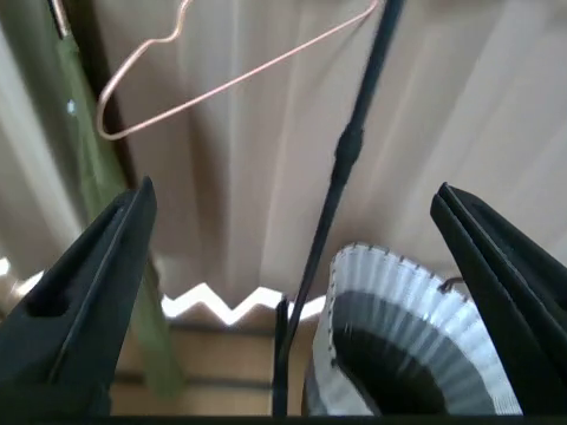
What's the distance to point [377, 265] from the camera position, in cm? 91.6
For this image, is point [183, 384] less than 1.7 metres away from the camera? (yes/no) Yes.
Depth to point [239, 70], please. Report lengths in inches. 25.7
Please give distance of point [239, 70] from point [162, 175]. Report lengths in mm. 290
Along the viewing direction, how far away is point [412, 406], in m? 0.958
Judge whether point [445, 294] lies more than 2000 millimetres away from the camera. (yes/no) No.
